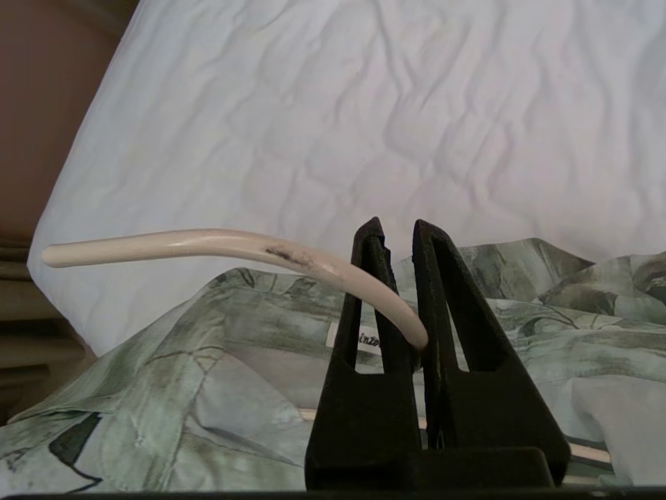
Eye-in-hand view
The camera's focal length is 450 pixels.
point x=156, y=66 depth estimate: 64.2 cm
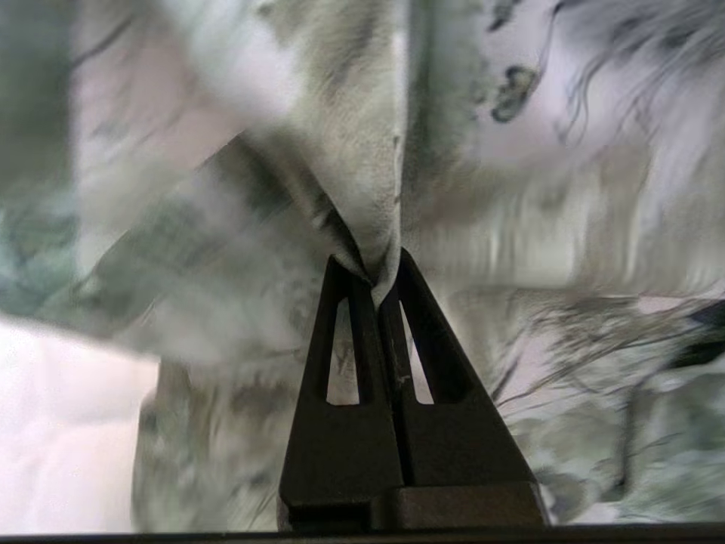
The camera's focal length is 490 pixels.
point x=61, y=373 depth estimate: 30.6 cm
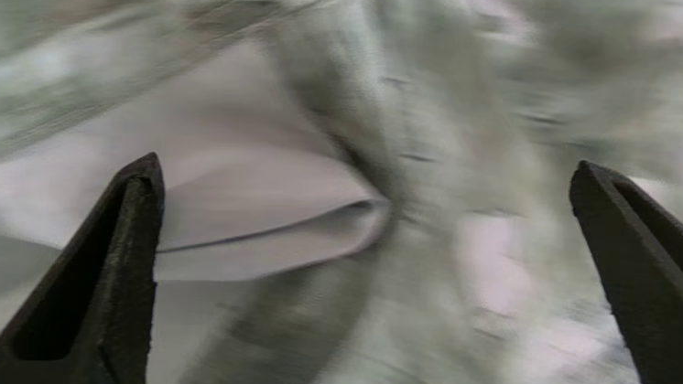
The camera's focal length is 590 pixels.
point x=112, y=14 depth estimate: 13.5 cm
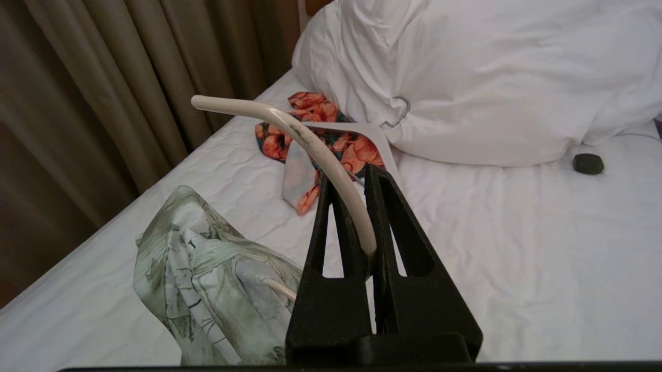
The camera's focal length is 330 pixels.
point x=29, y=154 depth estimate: 113.6 cm
